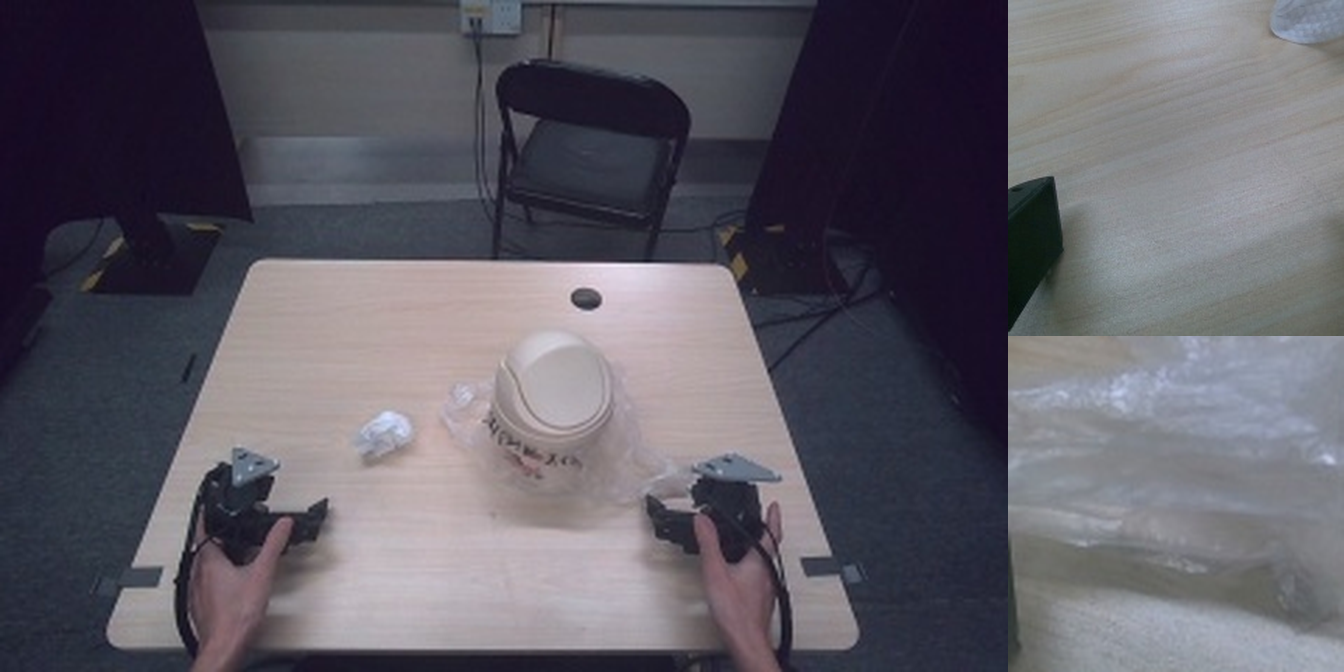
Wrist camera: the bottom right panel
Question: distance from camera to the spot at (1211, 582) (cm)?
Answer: About 10.2 cm

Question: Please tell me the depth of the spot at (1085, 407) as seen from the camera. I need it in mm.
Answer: About 107 mm

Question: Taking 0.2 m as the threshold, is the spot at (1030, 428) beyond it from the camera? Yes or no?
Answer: No

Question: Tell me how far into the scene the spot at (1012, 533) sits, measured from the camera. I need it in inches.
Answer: About 4.0 in

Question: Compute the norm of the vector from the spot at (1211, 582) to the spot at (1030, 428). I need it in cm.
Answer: About 4.0 cm

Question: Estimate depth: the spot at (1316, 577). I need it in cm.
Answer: About 10.9 cm

